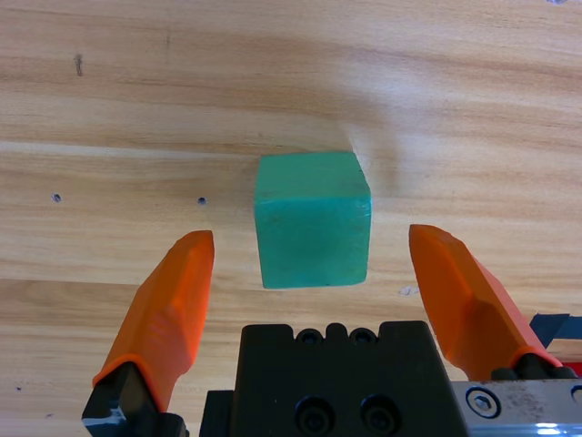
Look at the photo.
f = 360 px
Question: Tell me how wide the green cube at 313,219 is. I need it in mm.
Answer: Something like 40 mm.

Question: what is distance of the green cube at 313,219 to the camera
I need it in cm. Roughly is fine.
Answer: Maybe 12 cm.

